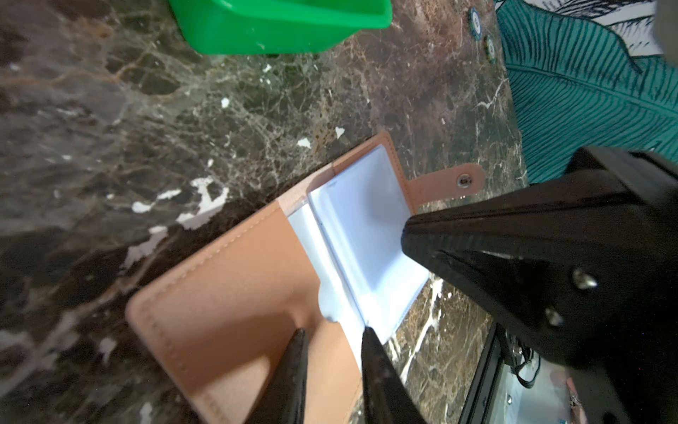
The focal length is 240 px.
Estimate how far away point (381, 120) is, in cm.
17.2
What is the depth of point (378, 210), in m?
0.152
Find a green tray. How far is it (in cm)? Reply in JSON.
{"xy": [224, 27], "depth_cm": 7.9}
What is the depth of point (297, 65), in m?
0.127
